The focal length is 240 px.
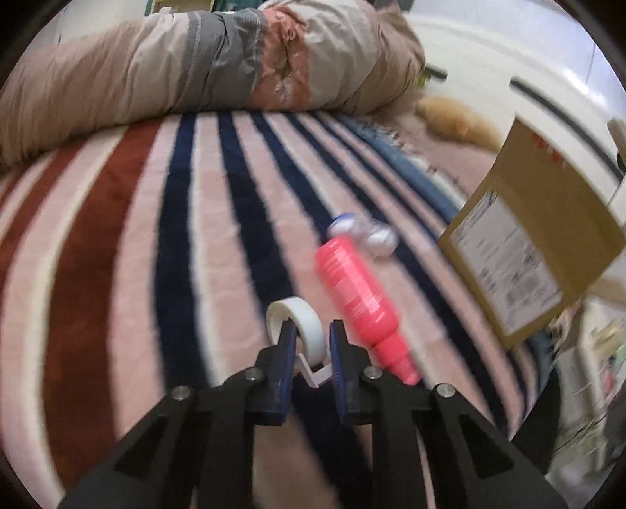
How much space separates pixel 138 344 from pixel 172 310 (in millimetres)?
33

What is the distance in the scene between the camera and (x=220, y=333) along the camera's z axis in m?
0.136

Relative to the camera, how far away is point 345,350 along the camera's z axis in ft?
0.304

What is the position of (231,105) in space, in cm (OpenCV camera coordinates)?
(-16.3, -31.7, 38.2)

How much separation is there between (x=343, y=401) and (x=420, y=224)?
0.260m

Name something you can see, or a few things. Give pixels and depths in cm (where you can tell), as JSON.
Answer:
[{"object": "cardboard box", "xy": [536, 235]}, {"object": "small clear blue-capped container", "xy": [364, 231]}, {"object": "rolled quilt", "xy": [196, 67]}, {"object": "pink bottle", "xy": [358, 290], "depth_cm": 15.8}, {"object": "striped blanket", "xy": [137, 235], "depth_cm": 16.2}]

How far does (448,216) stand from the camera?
12.49 inches

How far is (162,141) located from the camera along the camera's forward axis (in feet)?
0.887

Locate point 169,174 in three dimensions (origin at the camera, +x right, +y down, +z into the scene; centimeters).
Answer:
(-16.3, -10.3, 22.5)

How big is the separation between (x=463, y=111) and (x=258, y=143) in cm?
48.2

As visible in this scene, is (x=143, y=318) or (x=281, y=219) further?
(x=281, y=219)

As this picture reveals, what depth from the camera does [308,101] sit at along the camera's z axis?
0.436 metres

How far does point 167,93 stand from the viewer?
0.279m

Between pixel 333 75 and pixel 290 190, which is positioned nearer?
pixel 290 190

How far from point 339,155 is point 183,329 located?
1.077 ft

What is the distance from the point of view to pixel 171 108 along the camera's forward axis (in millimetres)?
320

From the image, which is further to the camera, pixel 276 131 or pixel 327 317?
pixel 276 131

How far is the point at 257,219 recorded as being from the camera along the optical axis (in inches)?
8.20
